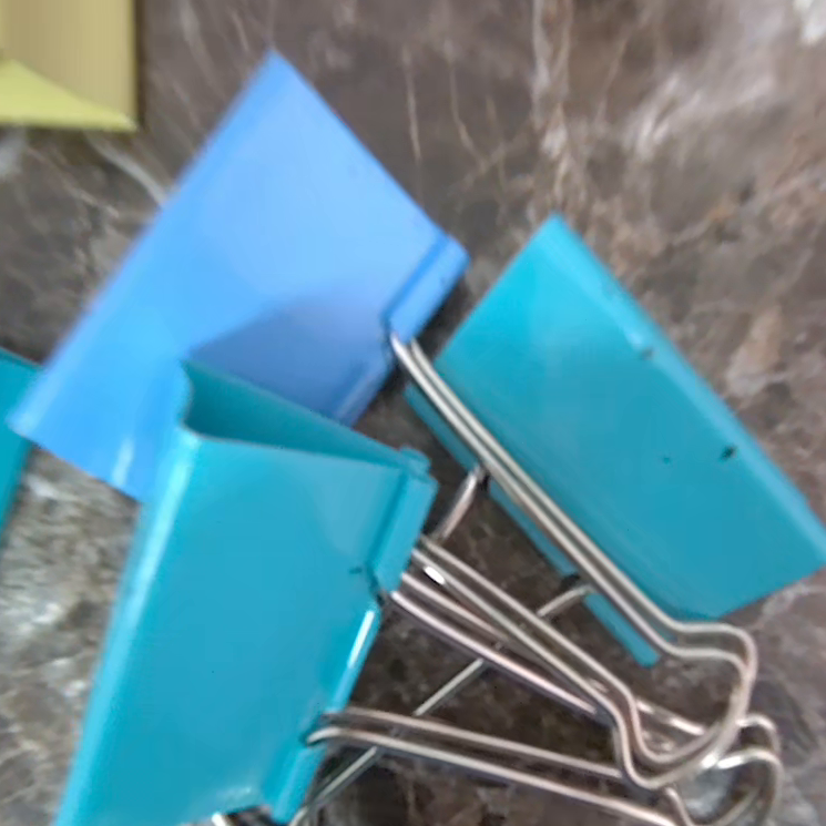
Suppose the blue folded-metal clip seen at x=558, y=360 is dragged straight away from the bright blue clip seen at x=277, y=531. Which way does it move in the camera's view, left or right? Format: JSON
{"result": "right"}
If the blue folded-metal clip seen at x=558, y=360 and the bright blue clip seen at x=277, y=531 swapped places, which way would the bright blue clip seen at x=277, y=531 have to move across the image, right or left? Format: JSON
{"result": "right"}
Which side of the photo, bottom or top, should a crop start from so that the bright blue clip seen at x=277, y=531 disappears before the blue folded-metal clip seen at x=558, y=360? Format: JSON
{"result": "bottom"}
